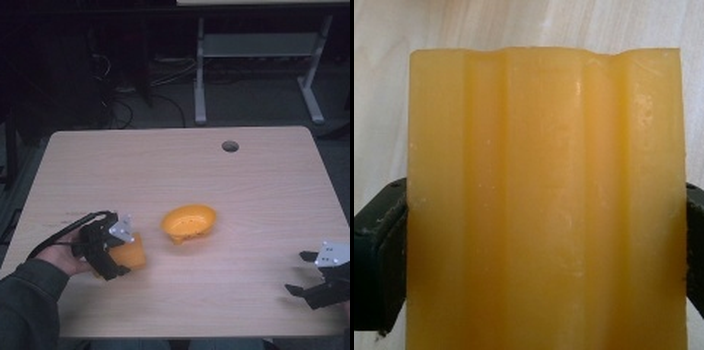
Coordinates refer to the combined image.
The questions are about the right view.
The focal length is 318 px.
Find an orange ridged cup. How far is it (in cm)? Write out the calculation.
Pixel: (544, 197)
Endpoints: (408, 198), (685, 198)
Size in the image = 685 − 408 = 277 px
Physical size ≈ 6.8 cm
Distance from the camera = focal length × physical size ÷ size in the image = 318 × 6.8 ÷ 277 = 7.8 cm
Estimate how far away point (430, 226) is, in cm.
7.7
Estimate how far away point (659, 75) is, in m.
0.076
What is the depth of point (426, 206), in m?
0.077
